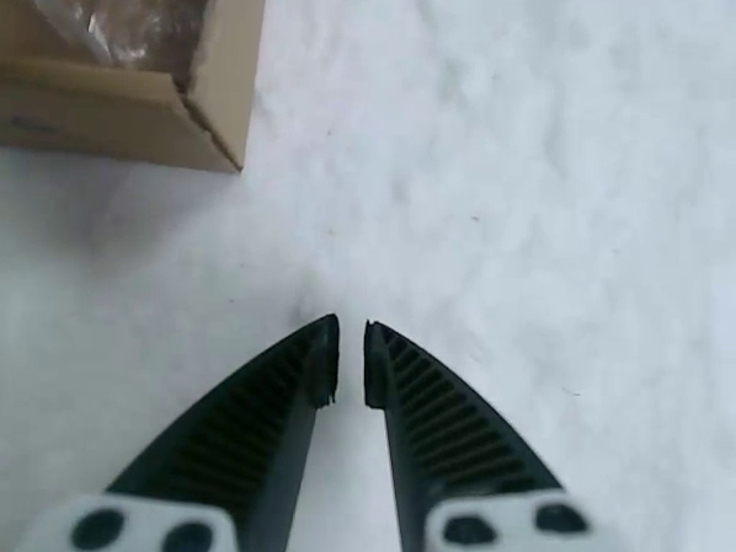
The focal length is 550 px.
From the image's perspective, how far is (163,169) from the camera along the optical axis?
163mm

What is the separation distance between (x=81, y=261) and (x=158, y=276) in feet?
0.07

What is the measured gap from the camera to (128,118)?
0.12 metres

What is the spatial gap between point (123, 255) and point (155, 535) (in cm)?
10.5

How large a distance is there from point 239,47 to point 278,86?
0.03m

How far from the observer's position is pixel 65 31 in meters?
0.15

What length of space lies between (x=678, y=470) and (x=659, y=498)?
0.01 metres

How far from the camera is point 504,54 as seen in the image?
17.5 centimetres

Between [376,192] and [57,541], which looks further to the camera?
[376,192]

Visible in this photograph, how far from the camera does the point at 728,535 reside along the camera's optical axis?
0.16m

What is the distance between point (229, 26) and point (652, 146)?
0.13 m

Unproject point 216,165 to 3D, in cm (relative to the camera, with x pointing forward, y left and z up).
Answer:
(15.4, 4.2, 3.1)

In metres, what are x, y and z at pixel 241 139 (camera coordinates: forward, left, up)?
(0.156, 0.035, 0.038)

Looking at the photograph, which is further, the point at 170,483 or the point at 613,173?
the point at 613,173

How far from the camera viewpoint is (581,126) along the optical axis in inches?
6.81

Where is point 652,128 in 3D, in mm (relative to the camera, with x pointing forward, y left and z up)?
(174, -89, 46)

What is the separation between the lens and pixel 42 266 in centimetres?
15.9

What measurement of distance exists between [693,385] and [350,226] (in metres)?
0.11

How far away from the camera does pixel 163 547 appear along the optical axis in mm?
71

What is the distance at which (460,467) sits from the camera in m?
0.09

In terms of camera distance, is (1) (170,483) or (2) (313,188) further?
(2) (313,188)
